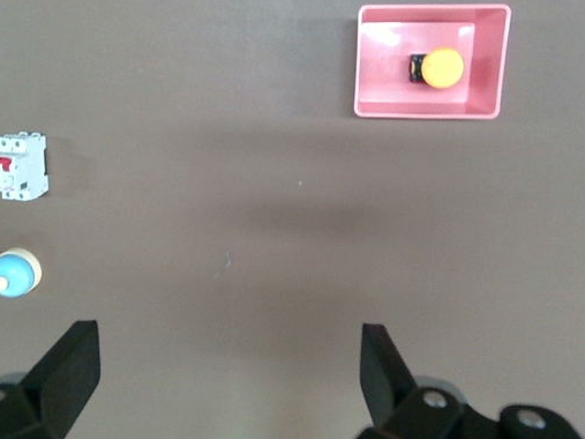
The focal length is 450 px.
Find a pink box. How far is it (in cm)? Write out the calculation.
Location: (395, 32)
Edges: (357, 61), (503, 61)
Size in pixels = 503 - 357 = 146 px
Physical size ≈ 15.0 cm
Depth = focal length * physical size / size in pixels = 450 * 15.0 / 146 = 46.2 cm
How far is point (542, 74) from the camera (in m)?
0.500
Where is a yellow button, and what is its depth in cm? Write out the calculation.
Location: (443, 61)
Edges: (421, 68), (463, 68)
Size in pixels = 463 - 421 = 42 px
Physical size ≈ 3.9 cm
Depth = focal length * physical size / size in pixels = 450 * 3.9 / 42 = 41.8 cm
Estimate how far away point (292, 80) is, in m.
0.527
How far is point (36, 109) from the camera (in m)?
0.565
